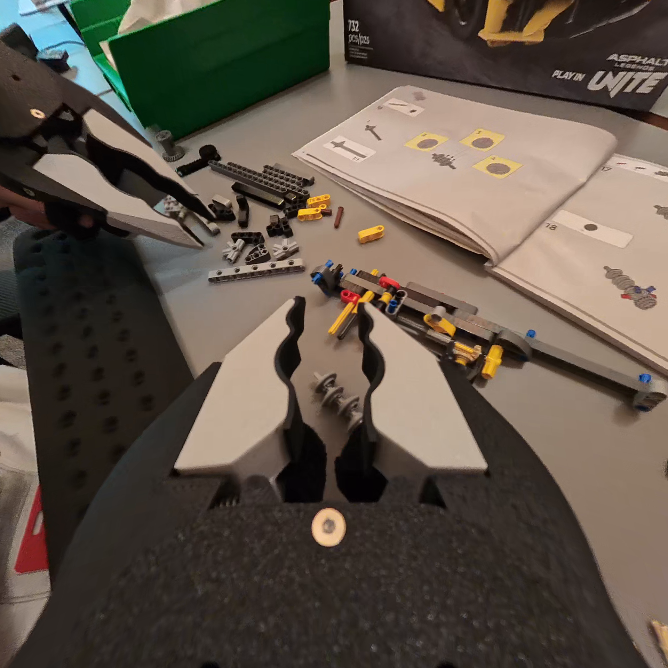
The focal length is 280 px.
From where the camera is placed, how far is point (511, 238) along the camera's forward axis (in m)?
0.223

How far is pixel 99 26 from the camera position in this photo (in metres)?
0.389

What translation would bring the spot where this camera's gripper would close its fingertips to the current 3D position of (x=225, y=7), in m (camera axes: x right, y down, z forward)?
(-0.118, -0.340, 0.153)

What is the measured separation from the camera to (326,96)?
38.7cm

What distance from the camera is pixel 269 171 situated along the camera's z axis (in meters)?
0.308

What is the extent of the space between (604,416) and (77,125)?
0.398 m

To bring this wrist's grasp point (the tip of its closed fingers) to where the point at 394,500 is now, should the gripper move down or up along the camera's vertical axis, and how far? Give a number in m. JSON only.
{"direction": "down", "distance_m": 0.049}

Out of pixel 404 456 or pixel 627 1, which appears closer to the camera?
pixel 404 456

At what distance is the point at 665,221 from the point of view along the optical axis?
0.727 feet

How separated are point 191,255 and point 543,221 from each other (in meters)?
0.318

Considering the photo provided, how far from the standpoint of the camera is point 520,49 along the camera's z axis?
309 mm

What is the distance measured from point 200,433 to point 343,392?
0.425ft

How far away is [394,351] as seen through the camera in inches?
3.90

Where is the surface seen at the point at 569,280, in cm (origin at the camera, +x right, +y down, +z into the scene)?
(17.5, -4.0, 20.8)

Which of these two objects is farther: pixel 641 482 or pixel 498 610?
pixel 641 482

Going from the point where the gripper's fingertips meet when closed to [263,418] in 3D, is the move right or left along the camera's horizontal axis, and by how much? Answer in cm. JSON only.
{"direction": "left", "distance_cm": 1.8}

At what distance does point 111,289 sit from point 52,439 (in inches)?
4.62

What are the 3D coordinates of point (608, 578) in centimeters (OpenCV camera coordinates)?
(13.3, 11.9, 13.6)

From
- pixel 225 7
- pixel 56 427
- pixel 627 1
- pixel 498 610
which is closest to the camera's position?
pixel 498 610

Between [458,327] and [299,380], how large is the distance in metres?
0.118

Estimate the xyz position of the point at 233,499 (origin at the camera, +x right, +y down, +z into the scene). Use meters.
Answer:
(-0.023, 0.038, 0.064)

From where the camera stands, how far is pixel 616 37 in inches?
10.51

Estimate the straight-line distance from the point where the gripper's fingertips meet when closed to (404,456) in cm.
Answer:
9.9

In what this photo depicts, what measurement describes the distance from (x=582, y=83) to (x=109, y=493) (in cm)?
49.8

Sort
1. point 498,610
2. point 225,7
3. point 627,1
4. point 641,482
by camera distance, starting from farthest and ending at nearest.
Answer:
point 225,7 > point 627,1 > point 641,482 > point 498,610

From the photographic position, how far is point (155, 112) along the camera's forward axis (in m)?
0.339
